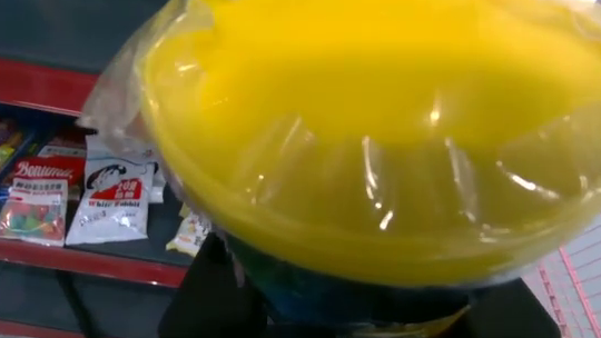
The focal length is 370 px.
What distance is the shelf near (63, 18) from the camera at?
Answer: It's 368 millimeters away.
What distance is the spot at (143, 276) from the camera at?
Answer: It's 665 millimeters away.
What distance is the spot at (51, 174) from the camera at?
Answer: It's 679 millimeters away.
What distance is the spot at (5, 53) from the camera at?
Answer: It's 324 millimeters away.
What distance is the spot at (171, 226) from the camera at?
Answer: It's 689 millimeters away.
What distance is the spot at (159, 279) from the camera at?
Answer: It's 667 millimeters away.
